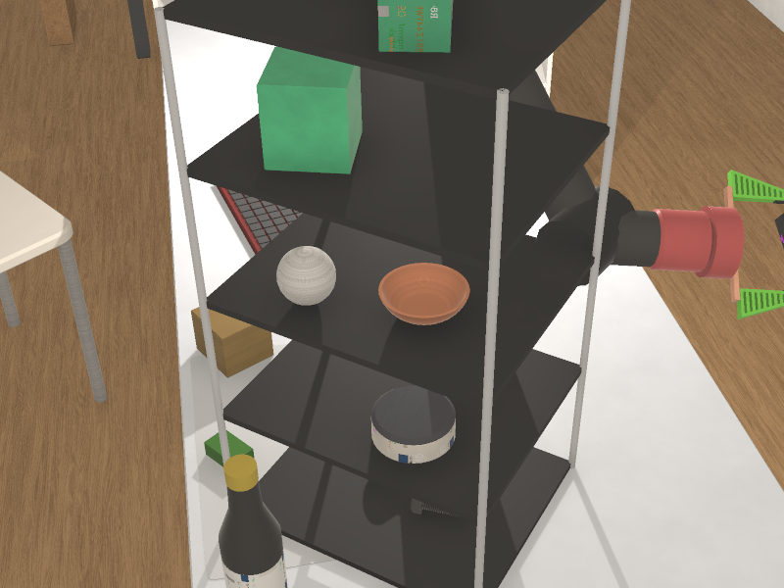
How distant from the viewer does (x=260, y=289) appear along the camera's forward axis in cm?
109.1

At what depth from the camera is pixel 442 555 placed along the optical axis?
120.1 cm

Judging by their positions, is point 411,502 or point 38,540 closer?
point 411,502

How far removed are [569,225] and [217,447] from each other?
0.497m

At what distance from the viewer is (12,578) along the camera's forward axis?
6.871 ft

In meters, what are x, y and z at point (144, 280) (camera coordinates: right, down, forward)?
(-0.631, -0.034, 2.838)

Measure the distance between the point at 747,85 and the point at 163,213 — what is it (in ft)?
6.345

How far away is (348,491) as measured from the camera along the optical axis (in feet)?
4.188

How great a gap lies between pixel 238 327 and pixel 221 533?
419mm

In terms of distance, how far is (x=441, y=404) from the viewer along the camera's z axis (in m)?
1.122

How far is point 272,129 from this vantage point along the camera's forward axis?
0.956m

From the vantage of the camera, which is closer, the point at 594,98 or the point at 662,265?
the point at 662,265

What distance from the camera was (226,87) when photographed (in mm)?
2105

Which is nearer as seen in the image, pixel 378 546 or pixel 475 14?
pixel 475 14

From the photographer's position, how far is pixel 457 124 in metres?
1.042

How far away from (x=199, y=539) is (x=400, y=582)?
0.233m

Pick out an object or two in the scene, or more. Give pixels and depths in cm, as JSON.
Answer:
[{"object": "ball", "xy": [306, 275], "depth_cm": 103.1}, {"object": "box", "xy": [309, 113], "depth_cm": 94.2}]

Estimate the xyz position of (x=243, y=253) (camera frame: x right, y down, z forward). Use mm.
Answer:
(-223, -61, 1672)
